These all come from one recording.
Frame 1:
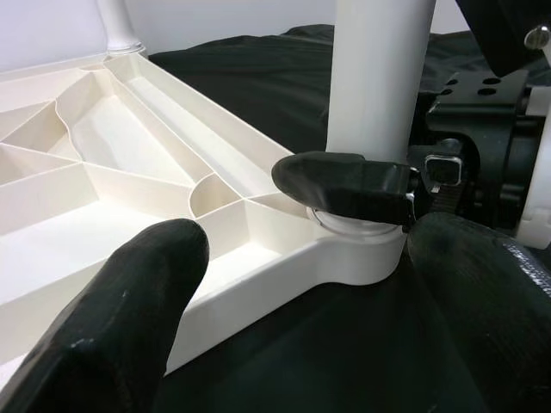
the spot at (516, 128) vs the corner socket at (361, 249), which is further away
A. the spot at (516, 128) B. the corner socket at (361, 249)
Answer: B
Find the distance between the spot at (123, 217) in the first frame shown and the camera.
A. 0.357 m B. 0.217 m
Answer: B
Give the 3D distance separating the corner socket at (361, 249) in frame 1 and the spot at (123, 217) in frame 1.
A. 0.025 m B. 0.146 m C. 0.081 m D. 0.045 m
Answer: B
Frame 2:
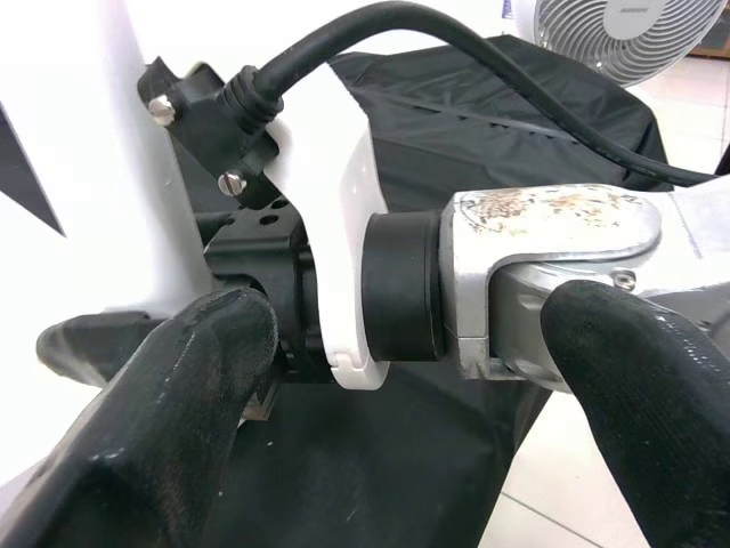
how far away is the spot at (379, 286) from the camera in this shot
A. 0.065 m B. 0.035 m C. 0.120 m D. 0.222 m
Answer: C
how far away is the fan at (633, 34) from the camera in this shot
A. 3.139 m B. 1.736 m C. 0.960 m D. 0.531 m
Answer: D
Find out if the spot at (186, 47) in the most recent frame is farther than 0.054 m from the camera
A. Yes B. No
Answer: A
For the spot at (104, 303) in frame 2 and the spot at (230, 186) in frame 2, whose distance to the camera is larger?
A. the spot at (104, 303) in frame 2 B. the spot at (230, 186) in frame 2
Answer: A
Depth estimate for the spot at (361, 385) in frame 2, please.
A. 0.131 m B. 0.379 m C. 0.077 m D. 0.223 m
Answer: A
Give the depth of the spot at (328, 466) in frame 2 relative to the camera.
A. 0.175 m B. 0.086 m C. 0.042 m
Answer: A
